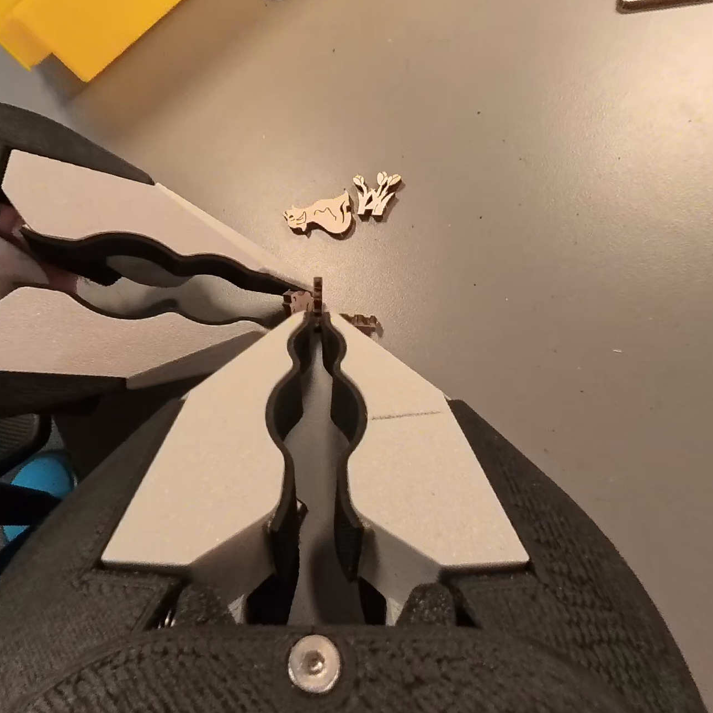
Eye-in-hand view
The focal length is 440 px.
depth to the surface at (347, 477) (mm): 78
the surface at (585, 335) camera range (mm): 144
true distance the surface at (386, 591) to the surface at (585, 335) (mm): 106
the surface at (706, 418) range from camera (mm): 129
